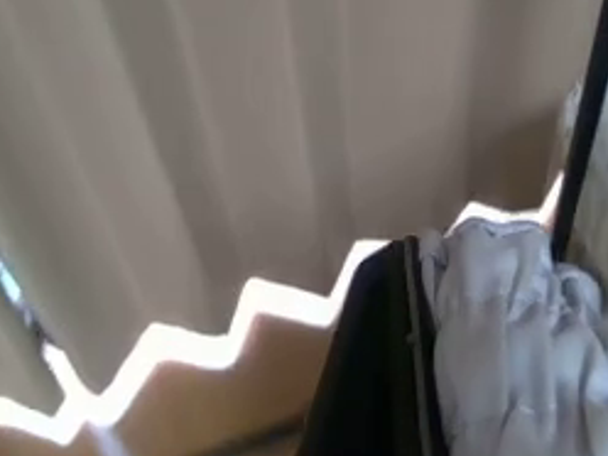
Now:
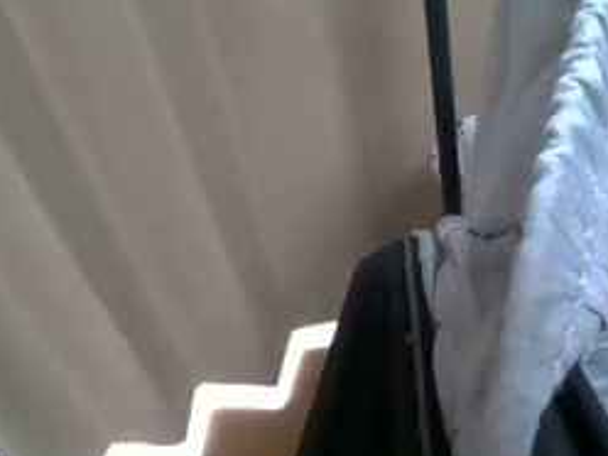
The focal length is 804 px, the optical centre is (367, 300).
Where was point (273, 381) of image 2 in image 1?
[325, 291]
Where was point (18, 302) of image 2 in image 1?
[83, 171]
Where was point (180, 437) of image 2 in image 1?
[222, 329]
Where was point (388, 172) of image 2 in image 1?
[498, 110]
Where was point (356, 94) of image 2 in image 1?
[490, 13]
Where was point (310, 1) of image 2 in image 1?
out of view
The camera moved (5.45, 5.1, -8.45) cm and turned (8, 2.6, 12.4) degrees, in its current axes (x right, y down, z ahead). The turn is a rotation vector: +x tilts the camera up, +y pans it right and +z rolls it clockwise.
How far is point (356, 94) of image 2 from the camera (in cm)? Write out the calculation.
In image 1: (490, 13)
Lens distortion: small
With the camera's turn undone = (490, 13) rotated by (-8, -2.6, -12.4) degrees = (399, 120)
Parallax in x = 399 - 356 = 43 px
Pixels from centre = 399 - 367 = 32 px
Depth = (focal length · move right - pixels from centre · move ahead) / parallax = (804 · 5.45 - 32 · (-8.45)) / 43 = (4381.8 - (-270.4)) / 43 = 4652.2 / 43 = 108.2 cm
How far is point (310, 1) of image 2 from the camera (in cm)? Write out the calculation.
In image 1: out of view, so can't triangulate
Depth by eye ≈ 95.3 cm
